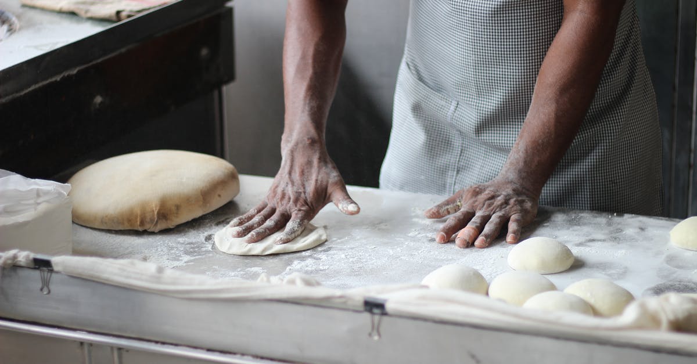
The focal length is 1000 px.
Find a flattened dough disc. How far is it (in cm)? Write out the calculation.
Location: (151, 190)
Opposite edges: (72, 198), (237, 179)
Apparent span = √((237 − 72)² + (198 − 179)²) = 166 px
Real span ≈ 28.6 cm
Depth = focal length × real span / apparent span = 1000 × 28.6 / 166 = 172.3 cm
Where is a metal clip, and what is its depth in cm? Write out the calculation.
Location: (374, 312)
Opposite edges: (373, 297), (376, 340)
Apparent span = √((376 − 373)² + (340 − 297)²) = 43 px
Real span ≈ 5.2 cm
Depth = focal length × real span / apparent span = 1000 × 5.2 / 43 = 120.9 cm
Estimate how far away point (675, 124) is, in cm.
242.6
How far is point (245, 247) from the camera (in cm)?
159.0
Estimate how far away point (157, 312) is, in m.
1.279
